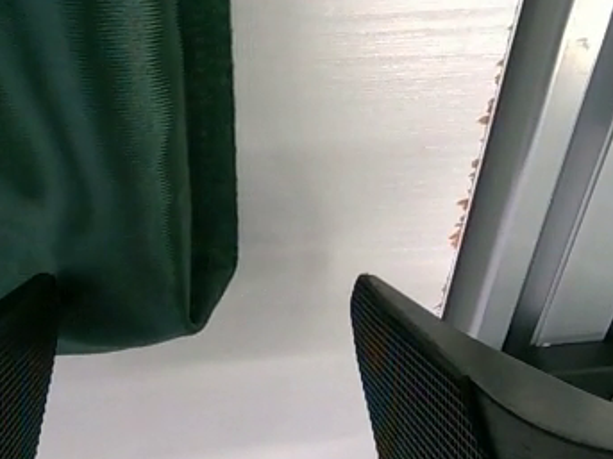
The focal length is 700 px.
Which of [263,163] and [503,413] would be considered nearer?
[503,413]

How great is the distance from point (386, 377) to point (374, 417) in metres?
0.014

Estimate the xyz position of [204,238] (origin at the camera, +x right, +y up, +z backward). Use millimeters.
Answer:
(-22, -2, -146)

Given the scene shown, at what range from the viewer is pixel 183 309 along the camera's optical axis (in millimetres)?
145

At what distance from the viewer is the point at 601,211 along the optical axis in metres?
0.174

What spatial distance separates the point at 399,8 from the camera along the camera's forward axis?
0.432ft

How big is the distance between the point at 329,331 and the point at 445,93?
0.224 feet

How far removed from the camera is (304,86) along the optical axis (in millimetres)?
137

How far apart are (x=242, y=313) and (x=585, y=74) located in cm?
9.2

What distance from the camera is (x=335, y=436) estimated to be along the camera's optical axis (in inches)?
8.29

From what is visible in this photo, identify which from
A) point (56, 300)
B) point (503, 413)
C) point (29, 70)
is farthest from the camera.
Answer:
point (56, 300)

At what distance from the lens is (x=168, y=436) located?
0.195m

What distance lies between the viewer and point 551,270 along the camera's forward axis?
0.184m

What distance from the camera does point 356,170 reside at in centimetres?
15.2

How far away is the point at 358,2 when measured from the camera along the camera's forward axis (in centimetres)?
12.9

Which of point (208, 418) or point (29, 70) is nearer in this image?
point (29, 70)

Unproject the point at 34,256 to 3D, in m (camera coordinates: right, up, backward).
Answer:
(-0.057, -0.006, -0.141)

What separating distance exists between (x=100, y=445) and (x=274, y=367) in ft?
0.179

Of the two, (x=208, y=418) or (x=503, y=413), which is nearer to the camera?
(x=503, y=413)

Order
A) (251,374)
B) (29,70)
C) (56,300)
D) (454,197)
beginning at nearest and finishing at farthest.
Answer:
(29,70), (56,300), (454,197), (251,374)

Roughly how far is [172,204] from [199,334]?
5.2 centimetres

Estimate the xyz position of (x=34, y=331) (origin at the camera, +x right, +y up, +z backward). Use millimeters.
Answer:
(-50, -19, -124)

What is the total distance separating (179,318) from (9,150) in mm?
49
